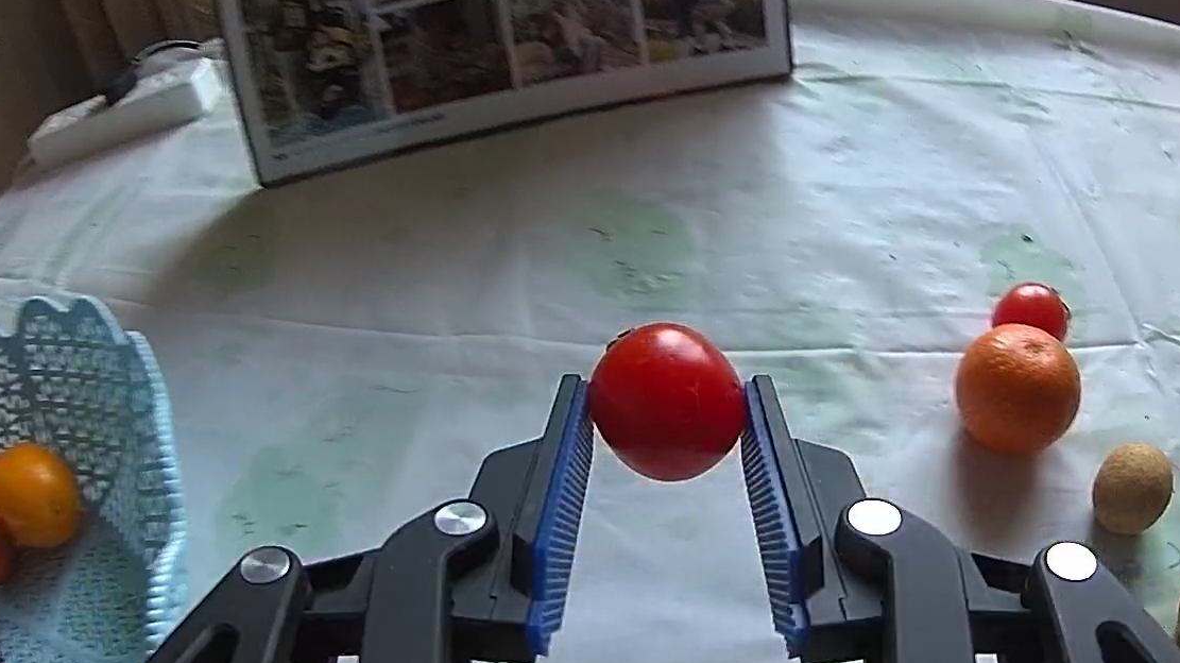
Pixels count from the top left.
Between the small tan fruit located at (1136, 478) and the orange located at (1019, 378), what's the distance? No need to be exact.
Measured point to point, the small tan fruit located at (1136, 478) and the orange located at (1019, 378) are 5 cm apart.
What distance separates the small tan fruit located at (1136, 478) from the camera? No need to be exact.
The camera is separated from the small tan fruit located at (1136, 478) by 14 cm.
